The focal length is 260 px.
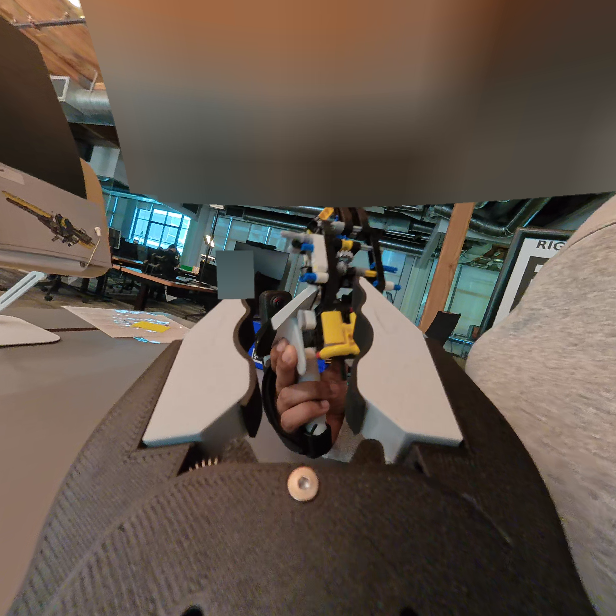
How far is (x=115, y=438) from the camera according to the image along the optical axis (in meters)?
0.062

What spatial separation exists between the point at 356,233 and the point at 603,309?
0.161 m

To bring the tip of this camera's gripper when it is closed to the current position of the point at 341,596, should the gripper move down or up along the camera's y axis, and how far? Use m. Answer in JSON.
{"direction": "down", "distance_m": 0.057}

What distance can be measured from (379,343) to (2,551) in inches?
9.71

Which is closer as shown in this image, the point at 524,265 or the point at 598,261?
the point at 598,261

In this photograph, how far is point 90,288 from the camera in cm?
448.9

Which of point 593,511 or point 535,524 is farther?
point 593,511

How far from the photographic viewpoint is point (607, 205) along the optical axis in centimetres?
19.2

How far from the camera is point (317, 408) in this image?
240mm

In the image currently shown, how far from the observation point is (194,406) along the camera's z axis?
6.9 cm

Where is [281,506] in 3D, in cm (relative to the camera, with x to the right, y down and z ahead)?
(-0.5, 3.6, 4.7)

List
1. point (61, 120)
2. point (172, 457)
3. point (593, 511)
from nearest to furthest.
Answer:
point (172, 457), point (593, 511), point (61, 120)

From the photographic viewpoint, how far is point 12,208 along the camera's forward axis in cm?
35.5

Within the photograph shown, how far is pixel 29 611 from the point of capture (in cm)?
3.9

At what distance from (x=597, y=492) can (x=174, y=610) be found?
0.542 feet

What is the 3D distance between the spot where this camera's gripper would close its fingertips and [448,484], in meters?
0.115

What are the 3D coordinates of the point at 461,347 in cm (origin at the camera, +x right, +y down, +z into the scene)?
(295.4, 76.9, 497.3)

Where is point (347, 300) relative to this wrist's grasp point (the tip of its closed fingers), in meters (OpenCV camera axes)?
(0.031, 0.008, 0.053)

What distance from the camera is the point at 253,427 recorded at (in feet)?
0.264

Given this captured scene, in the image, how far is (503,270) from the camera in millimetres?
677

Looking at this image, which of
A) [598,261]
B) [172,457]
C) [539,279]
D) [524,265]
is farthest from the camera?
[524,265]

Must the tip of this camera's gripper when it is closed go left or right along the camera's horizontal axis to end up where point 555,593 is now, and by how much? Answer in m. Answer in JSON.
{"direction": "right", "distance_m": 0.039}

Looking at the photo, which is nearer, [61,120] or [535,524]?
[535,524]

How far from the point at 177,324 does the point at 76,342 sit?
1.125 ft

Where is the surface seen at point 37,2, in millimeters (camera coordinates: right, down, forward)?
(-3007, -3397, 2875)

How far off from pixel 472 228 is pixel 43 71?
4.505 meters

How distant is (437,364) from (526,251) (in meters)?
0.779
